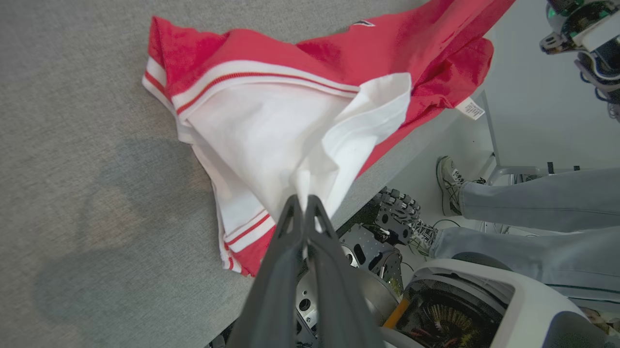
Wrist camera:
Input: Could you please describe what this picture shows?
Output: A dark two-fingered gripper is at a piece of red and white fabric on a grey surface, with robotic equipment and a person's legs in view to the right.
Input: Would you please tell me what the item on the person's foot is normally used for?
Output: It is a shoe, worn to protect and support the foot while walking.
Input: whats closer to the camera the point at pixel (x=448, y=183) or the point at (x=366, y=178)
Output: the point at (x=366, y=178)
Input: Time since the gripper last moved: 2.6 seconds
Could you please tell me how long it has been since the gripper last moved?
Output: 2.6 seconds
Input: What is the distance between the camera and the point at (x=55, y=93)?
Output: 5.0in
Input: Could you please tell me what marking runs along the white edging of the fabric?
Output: A thin red stripe
